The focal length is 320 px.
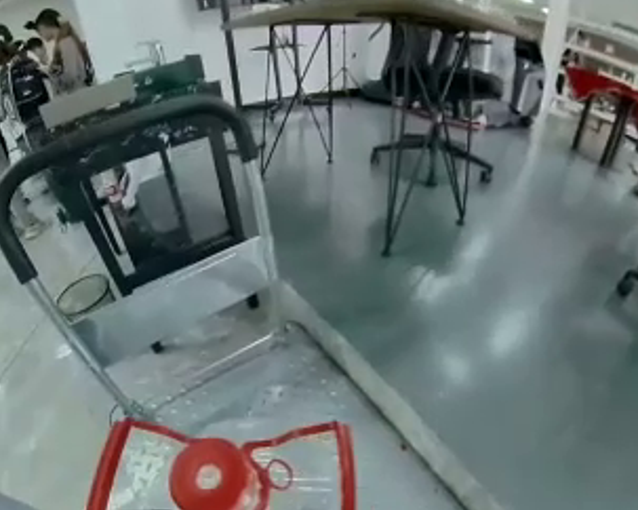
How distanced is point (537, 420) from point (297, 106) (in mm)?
3400

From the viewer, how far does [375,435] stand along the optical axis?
690 millimetres

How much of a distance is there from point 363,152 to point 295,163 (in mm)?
434

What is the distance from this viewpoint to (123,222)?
1.319 meters

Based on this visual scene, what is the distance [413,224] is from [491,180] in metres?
0.786

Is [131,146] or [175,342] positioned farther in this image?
[175,342]

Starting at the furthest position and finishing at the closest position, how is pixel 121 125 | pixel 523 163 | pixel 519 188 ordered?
pixel 523 163 → pixel 519 188 → pixel 121 125

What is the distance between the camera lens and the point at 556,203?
1.617m

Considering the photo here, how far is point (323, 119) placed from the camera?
2.795 m

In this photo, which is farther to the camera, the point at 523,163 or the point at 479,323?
the point at 523,163

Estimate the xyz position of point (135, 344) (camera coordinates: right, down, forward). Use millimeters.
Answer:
(-410, 181, 621)

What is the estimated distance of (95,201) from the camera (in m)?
1.540

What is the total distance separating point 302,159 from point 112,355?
1.623 metres

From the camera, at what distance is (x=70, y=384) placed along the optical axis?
97.5 centimetres

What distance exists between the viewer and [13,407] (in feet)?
2.838

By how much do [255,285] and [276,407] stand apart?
0.324m

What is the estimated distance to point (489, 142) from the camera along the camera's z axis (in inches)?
96.54

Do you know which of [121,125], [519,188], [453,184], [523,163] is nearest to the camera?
[121,125]

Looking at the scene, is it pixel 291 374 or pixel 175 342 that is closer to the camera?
pixel 291 374

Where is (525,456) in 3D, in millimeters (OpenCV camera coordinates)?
(467, 392, 541)

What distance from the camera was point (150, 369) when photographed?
41.67 inches

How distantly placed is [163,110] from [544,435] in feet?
3.362

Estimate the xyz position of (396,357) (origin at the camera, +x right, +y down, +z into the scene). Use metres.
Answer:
(0.200, 0.245, 0.763)
